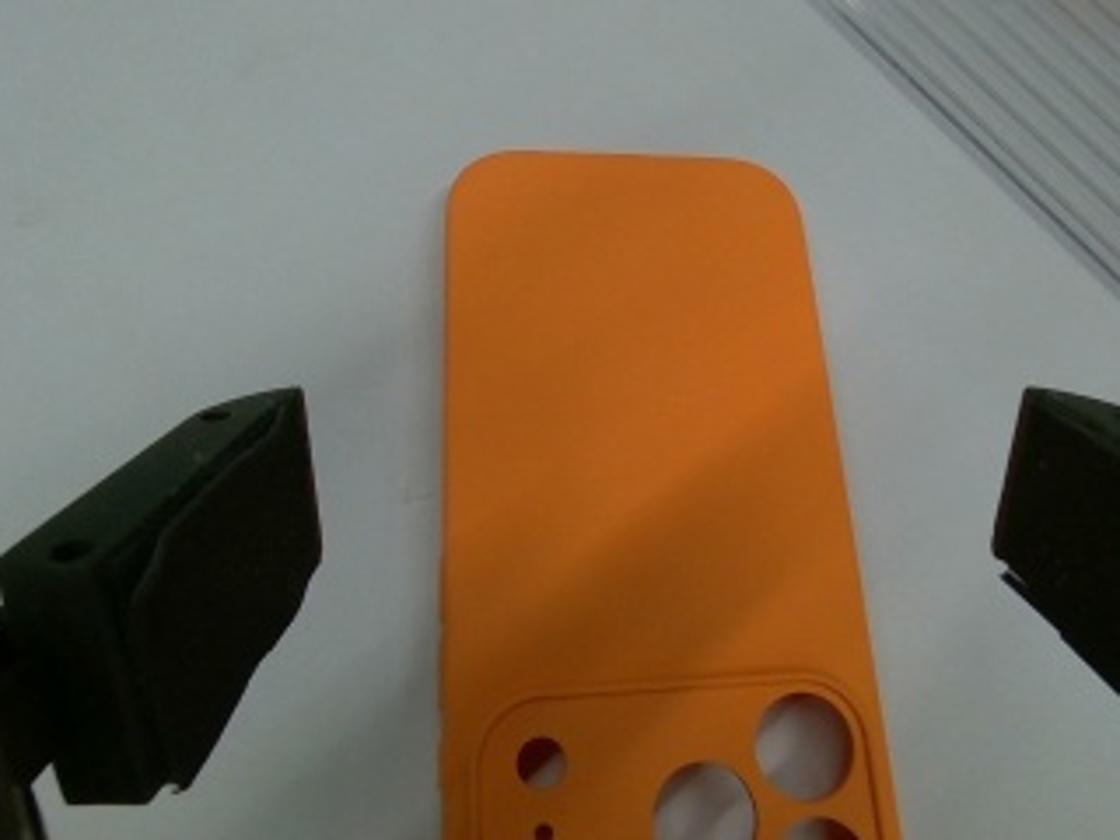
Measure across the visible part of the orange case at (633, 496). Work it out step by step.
Actual span ≈ 7.4 cm
Edges: (446, 496), (845, 496)
Apparent span = 845 - 446 = 399 px
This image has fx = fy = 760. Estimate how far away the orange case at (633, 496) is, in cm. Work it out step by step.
Depth = focal length * actual span / apparent span = 760 * 7.4 / 399 = 14.1 cm
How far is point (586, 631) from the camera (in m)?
0.129
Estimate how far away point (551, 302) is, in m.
0.148
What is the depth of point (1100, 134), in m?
0.196
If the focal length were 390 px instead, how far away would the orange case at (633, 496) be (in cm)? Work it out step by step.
Depth = focal length * actual span / apparent span = 390 * 7.4 / 399 = 7.2 cm
